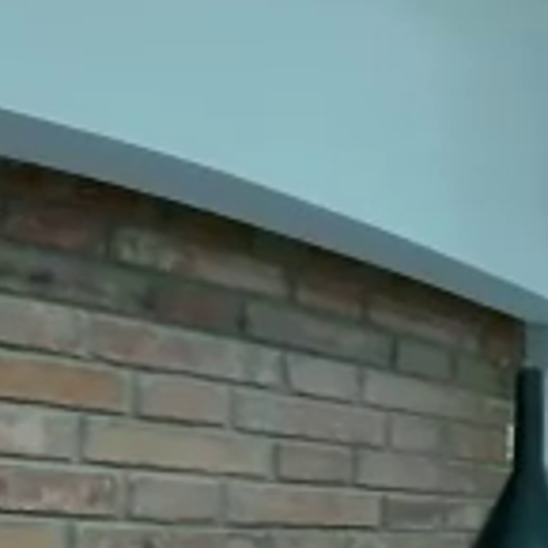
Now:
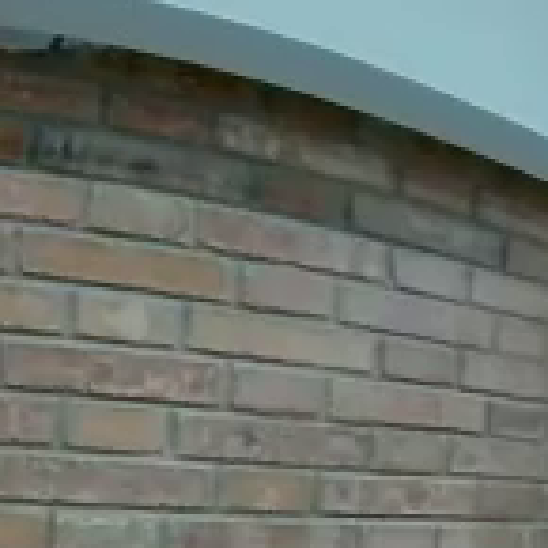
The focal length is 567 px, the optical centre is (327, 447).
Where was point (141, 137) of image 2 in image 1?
[37, 249]
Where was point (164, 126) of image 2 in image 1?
[60, 238]
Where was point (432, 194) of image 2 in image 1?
[323, 300]
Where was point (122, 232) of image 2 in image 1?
[17, 344]
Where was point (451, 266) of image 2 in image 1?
[343, 369]
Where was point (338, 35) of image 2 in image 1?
[230, 156]
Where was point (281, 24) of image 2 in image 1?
[176, 146]
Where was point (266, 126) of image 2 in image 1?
[161, 238]
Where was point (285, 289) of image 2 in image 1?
[180, 398]
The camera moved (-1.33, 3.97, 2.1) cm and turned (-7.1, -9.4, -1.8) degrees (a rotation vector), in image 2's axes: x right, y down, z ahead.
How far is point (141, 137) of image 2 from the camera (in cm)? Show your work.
Same point in image 1: (37, 249)
Lens distortion: too large to triangulate
Depth by eye ~ 55.8 cm
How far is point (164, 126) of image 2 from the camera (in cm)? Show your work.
Same point in image 1: (60, 238)
Lens distortion: too large to triangulate
Depth by eye ~ 56.6 cm
